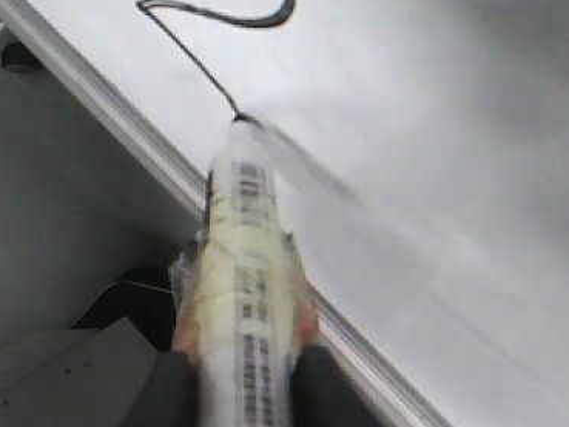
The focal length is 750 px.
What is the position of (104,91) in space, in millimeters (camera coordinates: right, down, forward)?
(-60, -40, 247)

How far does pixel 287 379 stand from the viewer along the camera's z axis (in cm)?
11.0

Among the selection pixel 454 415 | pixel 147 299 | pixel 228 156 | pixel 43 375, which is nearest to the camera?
pixel 228 156

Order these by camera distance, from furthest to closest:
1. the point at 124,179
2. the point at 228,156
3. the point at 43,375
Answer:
the point at 124,179
the point at 43,375
the point at 228,156

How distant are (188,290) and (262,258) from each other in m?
0.015

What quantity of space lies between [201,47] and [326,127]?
4.1cm

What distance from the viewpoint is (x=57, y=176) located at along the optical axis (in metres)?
1.202

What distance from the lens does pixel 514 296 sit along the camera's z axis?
0.152 meters

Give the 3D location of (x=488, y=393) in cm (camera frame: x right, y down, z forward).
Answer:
(4.9, 4.3, 18.5)

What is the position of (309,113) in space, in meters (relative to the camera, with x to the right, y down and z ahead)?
(0.005, -0.022, 0.167)

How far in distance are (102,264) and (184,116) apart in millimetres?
995

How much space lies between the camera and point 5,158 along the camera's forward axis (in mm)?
1230

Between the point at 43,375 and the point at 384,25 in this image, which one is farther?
the point at 43,375

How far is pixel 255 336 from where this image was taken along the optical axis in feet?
0.375

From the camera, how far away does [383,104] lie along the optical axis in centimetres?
14.5

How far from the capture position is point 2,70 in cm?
124.1

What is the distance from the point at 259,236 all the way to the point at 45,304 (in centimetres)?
113.2

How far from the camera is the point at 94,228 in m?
1.179

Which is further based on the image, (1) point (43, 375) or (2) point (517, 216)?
(1) point (43, 375)

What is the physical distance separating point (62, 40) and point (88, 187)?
96.6 cm

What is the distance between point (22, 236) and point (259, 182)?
1143 millimetres

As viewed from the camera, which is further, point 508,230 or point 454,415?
point 454,415

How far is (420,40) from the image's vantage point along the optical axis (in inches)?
5.00
